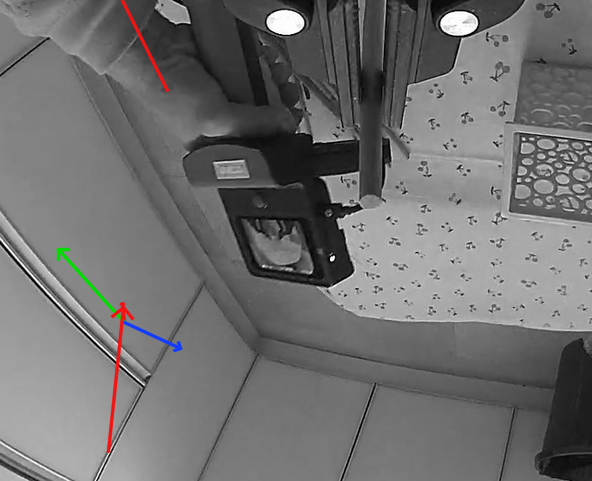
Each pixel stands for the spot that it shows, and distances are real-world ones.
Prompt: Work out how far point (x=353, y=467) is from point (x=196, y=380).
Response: They're about 48.6 cm apart.

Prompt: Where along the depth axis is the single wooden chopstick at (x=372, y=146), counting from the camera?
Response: Looks like 12.6 cm.

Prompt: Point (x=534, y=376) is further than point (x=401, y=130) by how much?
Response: Point (x=534, y=376) is 70.2 cm farther back.

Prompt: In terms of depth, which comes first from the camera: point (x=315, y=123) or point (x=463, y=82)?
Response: It looks like point (x=463, y=82) is nearer.

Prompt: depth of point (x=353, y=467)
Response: Maybe 114.3 cm.

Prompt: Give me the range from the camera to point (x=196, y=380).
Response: Somewhere near 123.6 cm.

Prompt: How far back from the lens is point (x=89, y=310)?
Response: Somewhere near 90.3 cm.

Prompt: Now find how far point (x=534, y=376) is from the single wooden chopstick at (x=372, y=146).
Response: approx 122.6 cm

